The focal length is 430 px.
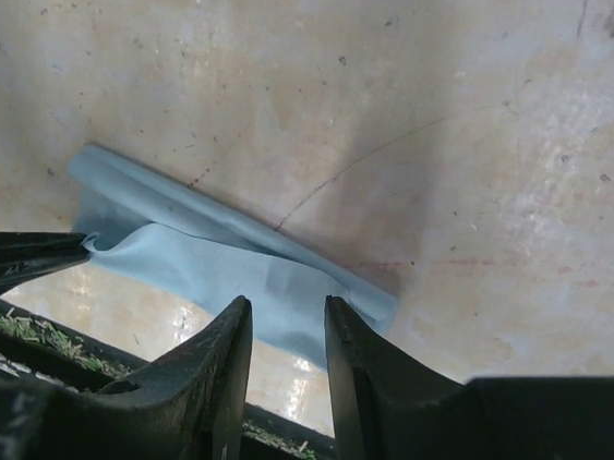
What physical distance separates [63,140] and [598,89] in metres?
0.194

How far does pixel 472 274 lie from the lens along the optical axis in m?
0.148

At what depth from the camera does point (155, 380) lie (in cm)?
7.6

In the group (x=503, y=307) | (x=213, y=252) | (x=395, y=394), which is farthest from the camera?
(x=213, y=252)

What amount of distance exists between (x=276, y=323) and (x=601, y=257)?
0.379 feet

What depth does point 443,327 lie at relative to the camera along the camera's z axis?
0.519 ft

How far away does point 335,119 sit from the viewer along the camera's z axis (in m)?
0.144

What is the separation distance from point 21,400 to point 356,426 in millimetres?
59

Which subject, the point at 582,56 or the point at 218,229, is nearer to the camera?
the point at 582,56

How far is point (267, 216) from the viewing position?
165 millimetres

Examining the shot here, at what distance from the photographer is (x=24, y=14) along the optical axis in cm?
16.6

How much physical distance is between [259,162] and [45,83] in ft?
0.320

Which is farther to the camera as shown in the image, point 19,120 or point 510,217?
point 19,120

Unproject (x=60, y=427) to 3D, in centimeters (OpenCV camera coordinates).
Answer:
(-2.0, 1.6, 3.3)

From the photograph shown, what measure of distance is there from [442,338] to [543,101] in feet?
0.286

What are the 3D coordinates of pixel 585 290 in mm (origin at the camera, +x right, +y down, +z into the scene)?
(91, 20, 139)

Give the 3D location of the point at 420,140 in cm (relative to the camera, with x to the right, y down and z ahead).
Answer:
(3.6, -2.9, 13.9)

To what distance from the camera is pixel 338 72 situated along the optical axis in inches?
5.47

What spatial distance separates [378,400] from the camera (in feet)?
0.200

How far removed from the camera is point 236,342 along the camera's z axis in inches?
4.17

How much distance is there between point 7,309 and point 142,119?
177mm

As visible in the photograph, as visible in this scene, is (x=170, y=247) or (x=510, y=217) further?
(x=170, y=247)

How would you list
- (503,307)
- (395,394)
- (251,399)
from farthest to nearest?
(251,399)
(503,307)
(395,394)
